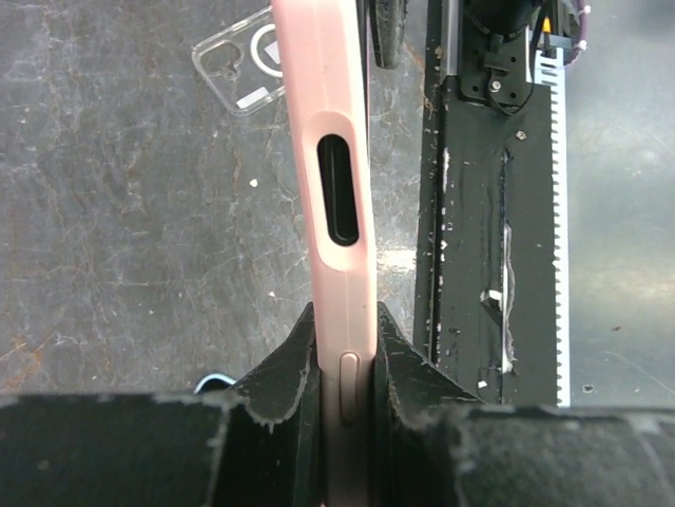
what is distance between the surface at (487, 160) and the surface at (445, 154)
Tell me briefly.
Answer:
Around 43 millimeters, point to point.
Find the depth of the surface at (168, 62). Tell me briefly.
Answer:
Its depth is about 411 millimeters.
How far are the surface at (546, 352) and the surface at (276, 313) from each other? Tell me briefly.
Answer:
Around 246 millimeters.
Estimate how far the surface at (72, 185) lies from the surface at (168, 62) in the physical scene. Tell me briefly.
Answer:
136 millimeters or so.
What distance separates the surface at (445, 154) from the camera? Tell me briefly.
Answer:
The camera is 432 millimeters from the surface at (445, 154).
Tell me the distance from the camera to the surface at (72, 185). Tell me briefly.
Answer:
Estimated at 380 millimeters.
